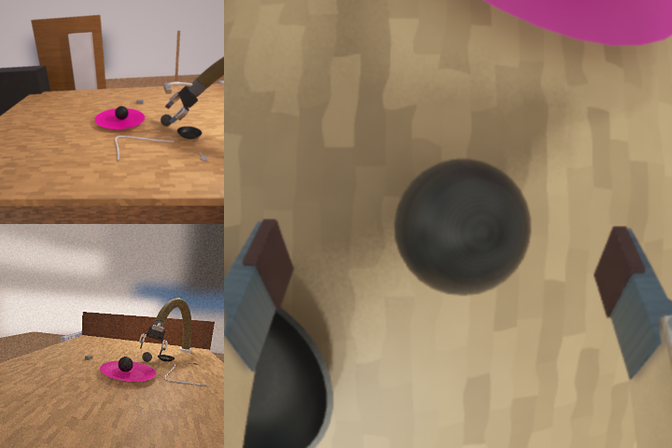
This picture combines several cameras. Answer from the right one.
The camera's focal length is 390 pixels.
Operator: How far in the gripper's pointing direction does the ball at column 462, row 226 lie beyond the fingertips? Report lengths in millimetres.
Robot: 12 mm
